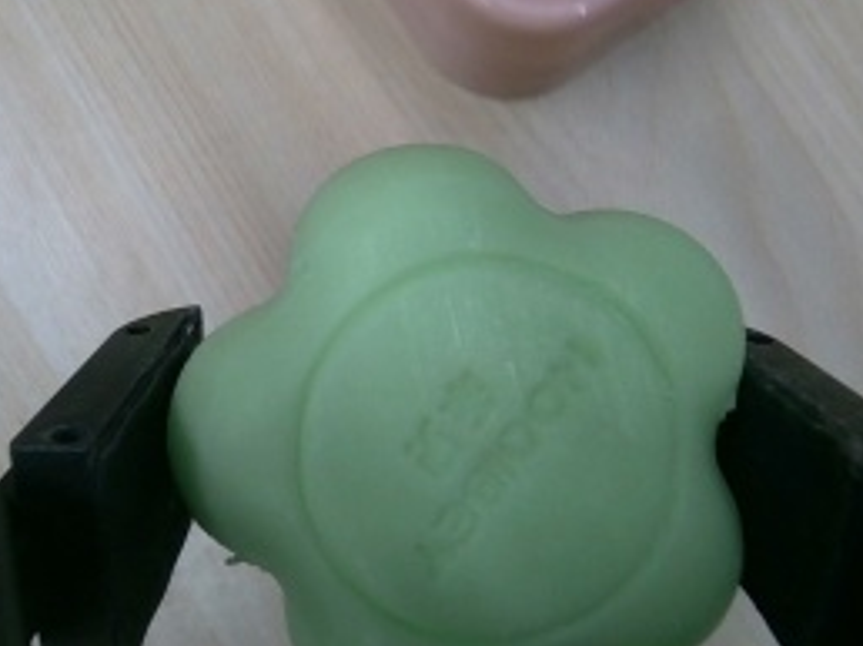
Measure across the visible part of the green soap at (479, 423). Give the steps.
Actual span: about 5.8 cm
Edge pixels: (172, 423), (717, 423)
Span in the image = 717 - 172 = 545 px
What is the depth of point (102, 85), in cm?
15.6
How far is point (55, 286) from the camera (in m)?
0.154
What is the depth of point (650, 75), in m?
0.152
